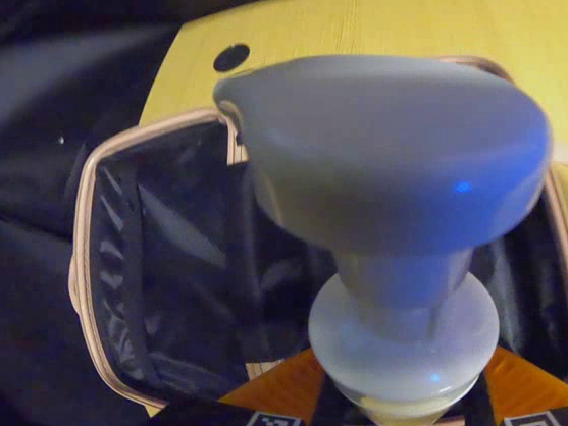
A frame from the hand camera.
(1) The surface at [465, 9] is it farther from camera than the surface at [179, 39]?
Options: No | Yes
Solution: No
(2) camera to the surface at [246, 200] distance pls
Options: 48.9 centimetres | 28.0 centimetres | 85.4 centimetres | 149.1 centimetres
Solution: 28.0 centimetres
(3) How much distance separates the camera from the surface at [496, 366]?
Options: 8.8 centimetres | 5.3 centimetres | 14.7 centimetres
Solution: 8.8 centimetres
